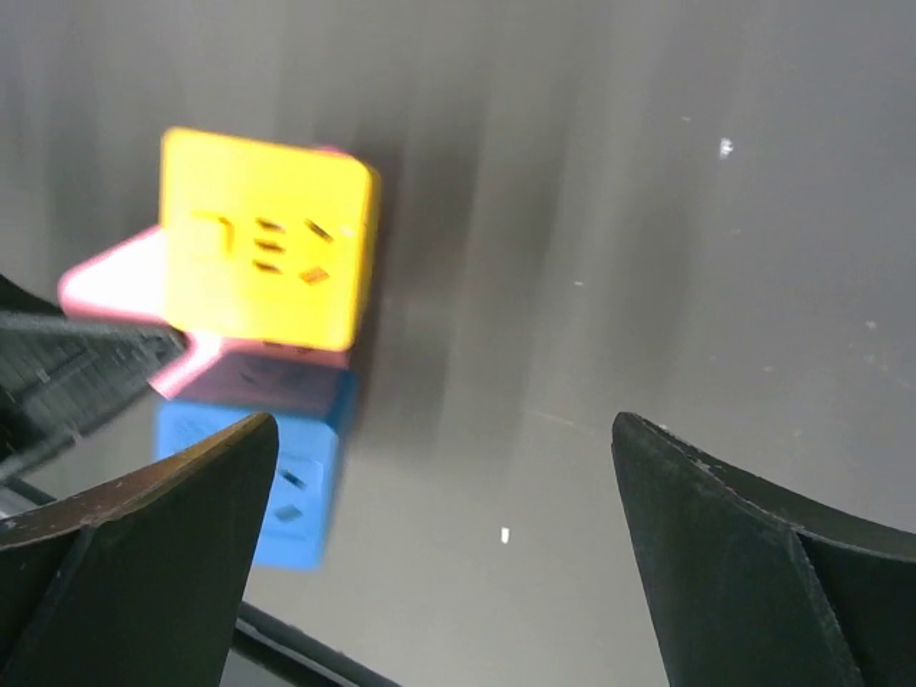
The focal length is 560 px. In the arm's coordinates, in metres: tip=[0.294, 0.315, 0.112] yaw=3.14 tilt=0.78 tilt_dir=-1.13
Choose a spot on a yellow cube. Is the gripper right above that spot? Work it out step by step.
Yellow cube: pixel (268, 222)
Going straight down, the gripper lands at: (537, 357)
Error right in the image ~ -0.060 m
Error up in the image ~ 0.054 m
Image right, in the arm's axes = (cos(yaw), sin(yaw)) = (cos(3.14), sin(3.14)) = (-1.000, 0.002)
Image up, in the arm's axes = (-sin(yaw), cos(yaw)) = (-0.002, -1.000)
Move = error right * image right + error up * image up = -0.060 * (-1.000, 0.002) + 0.054 * (-0.002, -1.000) = (0.060, -0.054) m
Goal = tip + move = (0.294, 0.315) + (0.060, -0.054) = (0.354, 0.261) m
Length of the move = sqrt(0.060**2 + (-0.054)**2) = 0.081 m
Lined up (within 0.02 m)? 0.081 >= 0.02, so no
